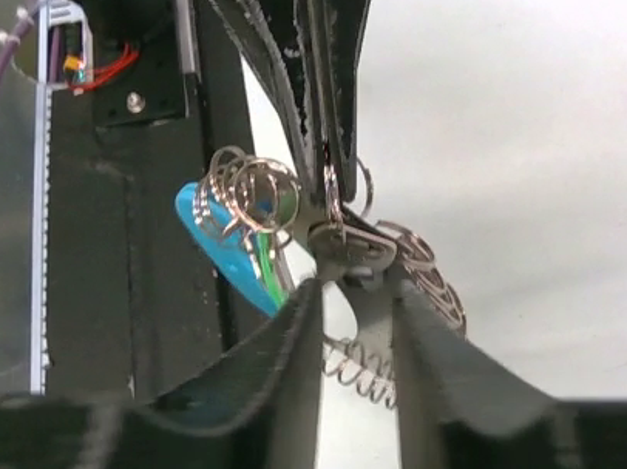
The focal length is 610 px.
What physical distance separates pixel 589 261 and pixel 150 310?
302 millimetres

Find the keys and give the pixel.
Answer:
[420,284]

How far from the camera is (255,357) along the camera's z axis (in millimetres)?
96

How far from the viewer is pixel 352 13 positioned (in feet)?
0.47

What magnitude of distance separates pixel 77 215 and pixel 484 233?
294 mm

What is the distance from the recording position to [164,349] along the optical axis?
409mm

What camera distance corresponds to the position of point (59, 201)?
0.46 meters

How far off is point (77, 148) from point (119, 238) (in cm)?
8.7

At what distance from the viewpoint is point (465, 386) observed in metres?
0.08

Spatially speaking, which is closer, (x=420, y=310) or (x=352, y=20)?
(x=420, y=310)

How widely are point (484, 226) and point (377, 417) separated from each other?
151 mm

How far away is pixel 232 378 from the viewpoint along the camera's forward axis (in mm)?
87

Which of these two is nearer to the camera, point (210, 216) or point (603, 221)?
point (210, 216)

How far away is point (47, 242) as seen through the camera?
44.9 cm

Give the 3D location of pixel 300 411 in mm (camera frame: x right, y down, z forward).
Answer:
(-2, 22, 76)

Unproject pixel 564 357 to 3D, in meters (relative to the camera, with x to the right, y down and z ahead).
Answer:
(0.163, 0.080, 0.382)

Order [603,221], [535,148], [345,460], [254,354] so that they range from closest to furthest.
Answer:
[254,354]
[345,460]
[603,221]
[535,148]

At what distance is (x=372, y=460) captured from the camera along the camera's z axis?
0.37 meters
